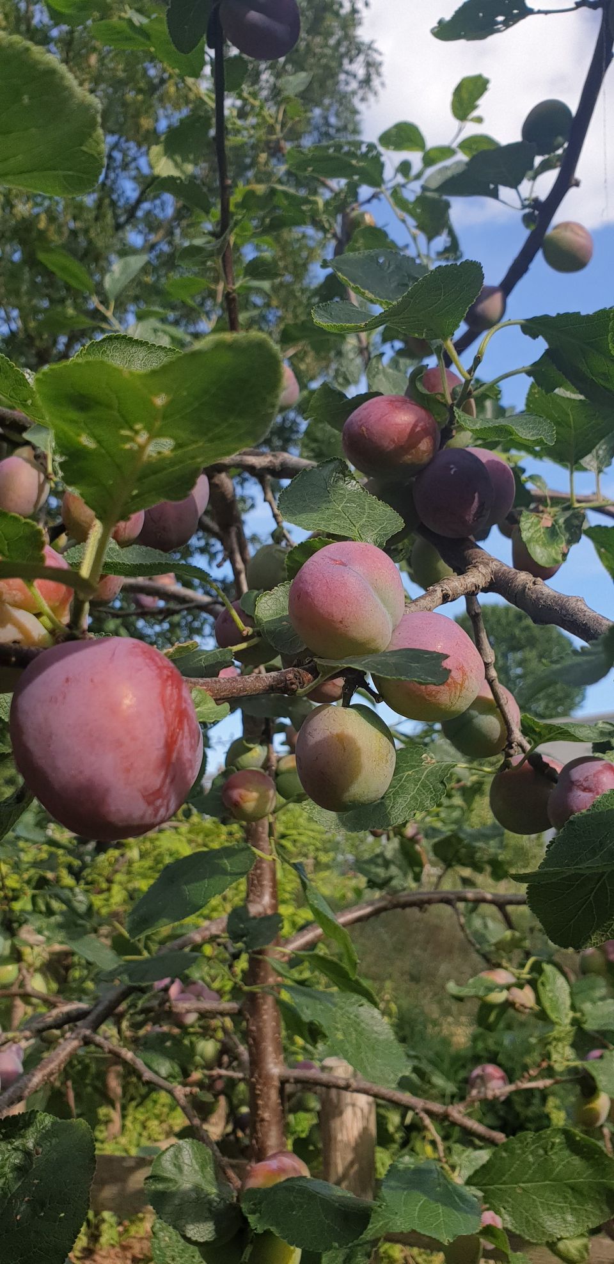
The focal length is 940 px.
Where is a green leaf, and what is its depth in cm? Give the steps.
Location: (158, 420)
Opposite edges: (62, 453), (279, 377)
Span in the image = sqrt((279 - 62)^2 + (453 - 377)^2) = 230 px
Physical span ≈ 5.2 cm
Depth = focal length * physical span / span in the image = 940 * 5.2 / 230 = 21.3 cm
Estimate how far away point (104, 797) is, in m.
0.24
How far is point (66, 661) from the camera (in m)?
0.23
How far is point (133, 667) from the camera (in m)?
0.24
